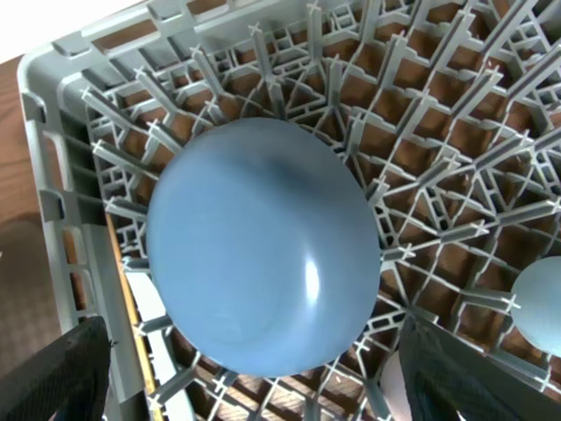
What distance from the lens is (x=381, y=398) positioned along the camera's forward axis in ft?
1.015

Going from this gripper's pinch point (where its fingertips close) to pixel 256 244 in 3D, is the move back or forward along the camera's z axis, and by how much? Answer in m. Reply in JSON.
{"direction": "forward", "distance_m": 0.143}

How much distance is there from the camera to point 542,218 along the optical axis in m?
0.343

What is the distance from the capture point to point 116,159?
0.346m

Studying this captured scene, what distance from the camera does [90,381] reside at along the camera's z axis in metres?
0.070

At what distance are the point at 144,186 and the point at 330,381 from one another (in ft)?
0.880

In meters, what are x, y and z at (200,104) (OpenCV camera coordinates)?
(-0.086, -0.114, 0.402)

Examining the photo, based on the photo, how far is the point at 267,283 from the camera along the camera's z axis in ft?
0.783

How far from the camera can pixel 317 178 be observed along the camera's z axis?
23.9cm

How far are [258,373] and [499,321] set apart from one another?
0.726ft

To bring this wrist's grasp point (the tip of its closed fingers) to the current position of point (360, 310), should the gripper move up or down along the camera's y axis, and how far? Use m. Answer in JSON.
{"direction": "down", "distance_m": 0.029}

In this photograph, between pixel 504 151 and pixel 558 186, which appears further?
pixel 558 186

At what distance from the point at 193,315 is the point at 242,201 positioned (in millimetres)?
96

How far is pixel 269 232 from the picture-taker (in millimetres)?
234

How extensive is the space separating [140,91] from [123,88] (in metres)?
0.019

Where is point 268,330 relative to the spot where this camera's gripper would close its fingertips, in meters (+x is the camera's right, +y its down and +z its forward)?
(-0.002, 0.043, 0.151)

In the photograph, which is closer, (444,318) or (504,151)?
(504,151)

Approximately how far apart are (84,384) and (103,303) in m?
0.298

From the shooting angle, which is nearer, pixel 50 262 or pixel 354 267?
pixel 354 267

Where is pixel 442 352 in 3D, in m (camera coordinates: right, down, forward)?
(0.030, 0.027, 0.073)

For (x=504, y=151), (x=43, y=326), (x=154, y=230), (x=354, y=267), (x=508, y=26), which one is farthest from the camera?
(x=43, y=326)

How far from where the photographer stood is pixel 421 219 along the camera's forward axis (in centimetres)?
36.0

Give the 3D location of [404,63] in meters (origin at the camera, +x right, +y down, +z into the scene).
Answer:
(0.123, -0.146, 0.383)

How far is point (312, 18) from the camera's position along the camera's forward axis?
32.1 centimetres

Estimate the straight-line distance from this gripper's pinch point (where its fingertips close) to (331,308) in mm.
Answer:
148

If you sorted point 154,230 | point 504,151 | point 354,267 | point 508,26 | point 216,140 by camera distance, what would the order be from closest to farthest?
point 354,267 → point 216,140 → point 154,230 → point 504,151 → point 508,26

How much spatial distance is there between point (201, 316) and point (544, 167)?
32.3cm
